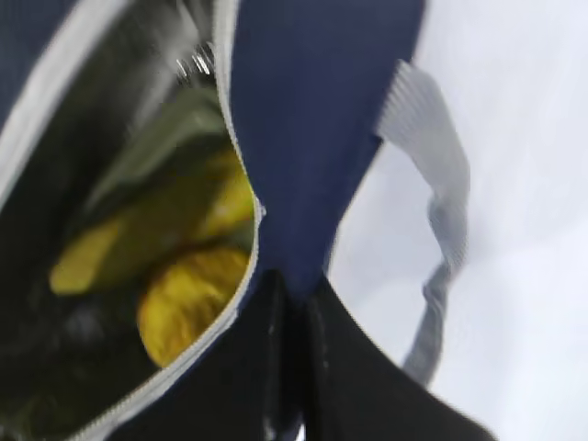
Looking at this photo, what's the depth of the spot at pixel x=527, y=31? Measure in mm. roughly 339 mm
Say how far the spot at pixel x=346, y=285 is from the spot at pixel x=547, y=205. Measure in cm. roughly 16.0 cm
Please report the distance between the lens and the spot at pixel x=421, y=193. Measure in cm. roughly 33.5 cm
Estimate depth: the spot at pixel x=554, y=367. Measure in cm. roughly 33.3 cm
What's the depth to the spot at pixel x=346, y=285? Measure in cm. roughly 33.3 cm
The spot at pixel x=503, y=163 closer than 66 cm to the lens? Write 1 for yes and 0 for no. 1
